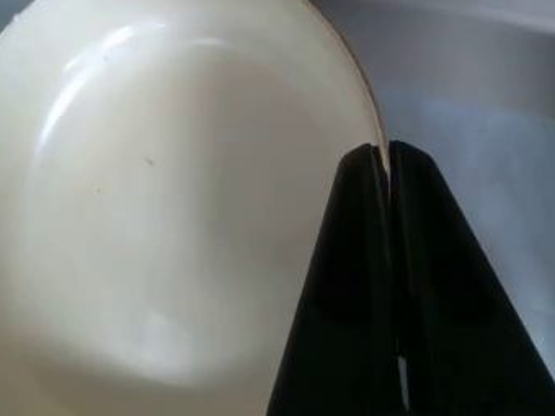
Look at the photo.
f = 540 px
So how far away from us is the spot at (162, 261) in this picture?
6.7 in
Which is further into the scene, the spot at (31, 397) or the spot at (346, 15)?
the spot at (346, 15)
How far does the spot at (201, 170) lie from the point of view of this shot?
6.5 in
